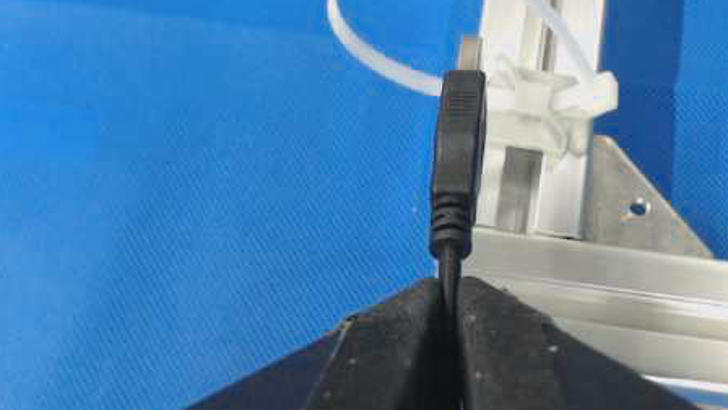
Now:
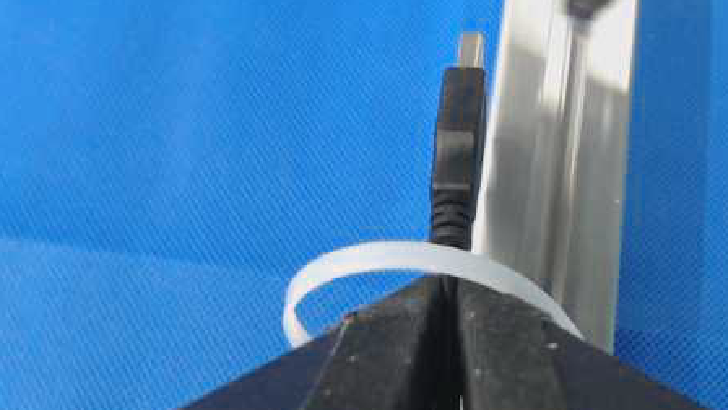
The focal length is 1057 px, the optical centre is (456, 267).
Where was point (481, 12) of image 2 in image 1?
out of view
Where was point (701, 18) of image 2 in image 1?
out of view
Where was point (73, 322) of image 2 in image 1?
[158, 73]
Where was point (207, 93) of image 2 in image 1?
out of view
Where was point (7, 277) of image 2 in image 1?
[103, 39]
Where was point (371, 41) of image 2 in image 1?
out of view
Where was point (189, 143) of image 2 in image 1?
out of view
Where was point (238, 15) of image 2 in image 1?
out of view
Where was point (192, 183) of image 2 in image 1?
out of view
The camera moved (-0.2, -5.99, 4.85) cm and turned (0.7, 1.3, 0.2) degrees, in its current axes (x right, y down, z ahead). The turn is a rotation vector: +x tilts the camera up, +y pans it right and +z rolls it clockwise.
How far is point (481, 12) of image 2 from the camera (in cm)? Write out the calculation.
Same point in image 1: out of view, so can't triangulate
Estimated depth ≈ 27.0 cm
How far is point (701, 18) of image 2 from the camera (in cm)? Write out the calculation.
Same point in image 1: out of view, so can't triangulate
Estimated depth ≈ 27.3 cm
